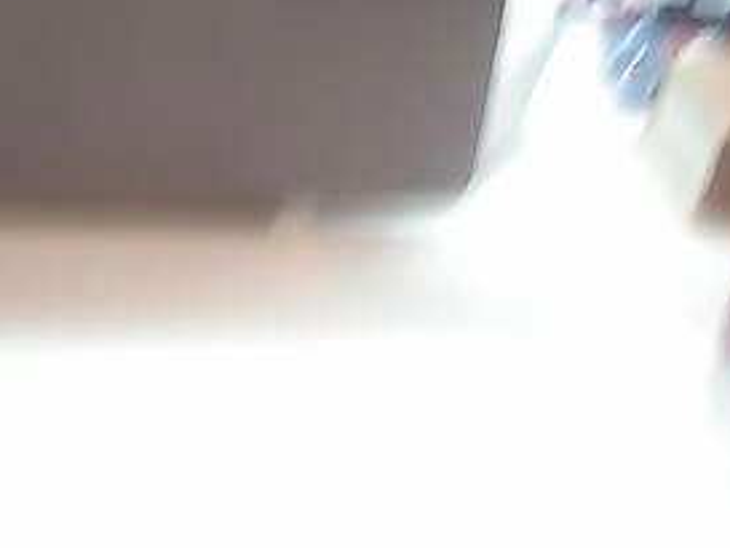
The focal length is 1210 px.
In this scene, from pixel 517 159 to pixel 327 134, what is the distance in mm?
194

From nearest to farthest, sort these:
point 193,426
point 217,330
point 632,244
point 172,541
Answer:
point 172,541, point 193,426, point 217,330, point 632,244

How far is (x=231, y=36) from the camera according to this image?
608 millimetres

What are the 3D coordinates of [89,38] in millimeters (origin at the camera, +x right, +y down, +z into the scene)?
(-139, -118, 600)

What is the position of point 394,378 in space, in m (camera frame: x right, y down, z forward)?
(0.015, 0.052, 0.617)

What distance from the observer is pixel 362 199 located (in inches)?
27.17

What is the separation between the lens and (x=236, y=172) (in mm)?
666

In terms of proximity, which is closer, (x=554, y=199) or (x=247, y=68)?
(x=247, y=68)

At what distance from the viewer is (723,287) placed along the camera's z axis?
718 mm

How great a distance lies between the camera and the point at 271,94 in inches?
24.98

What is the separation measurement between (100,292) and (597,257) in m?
0.290

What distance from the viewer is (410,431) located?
58.8cm

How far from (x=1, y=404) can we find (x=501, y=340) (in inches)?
10.11

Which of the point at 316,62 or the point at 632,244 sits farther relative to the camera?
the point at 632,244

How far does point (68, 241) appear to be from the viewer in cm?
67.6

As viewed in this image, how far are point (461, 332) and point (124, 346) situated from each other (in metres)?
0.177

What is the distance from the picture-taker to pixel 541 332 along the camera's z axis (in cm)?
66.2

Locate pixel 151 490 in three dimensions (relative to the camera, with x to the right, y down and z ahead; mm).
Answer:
(-94, 94, 538)

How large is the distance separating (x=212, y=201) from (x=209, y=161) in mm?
27

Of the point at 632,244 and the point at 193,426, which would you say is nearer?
the point at 193,426

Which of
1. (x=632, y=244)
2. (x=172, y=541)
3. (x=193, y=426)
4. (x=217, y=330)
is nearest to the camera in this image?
(x=172, y=541)

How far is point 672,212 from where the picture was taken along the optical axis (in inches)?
30.61

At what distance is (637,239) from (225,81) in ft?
0.913
